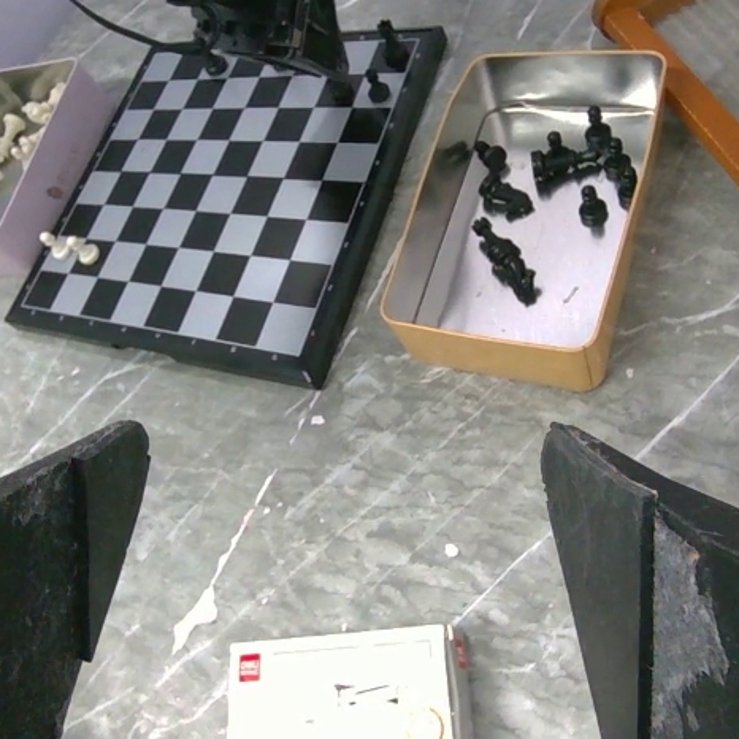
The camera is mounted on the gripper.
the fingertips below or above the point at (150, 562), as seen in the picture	above
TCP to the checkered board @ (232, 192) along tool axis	32.9 centimetres
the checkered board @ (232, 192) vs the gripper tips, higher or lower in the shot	higher
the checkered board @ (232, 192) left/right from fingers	left: 9.5 centimetres
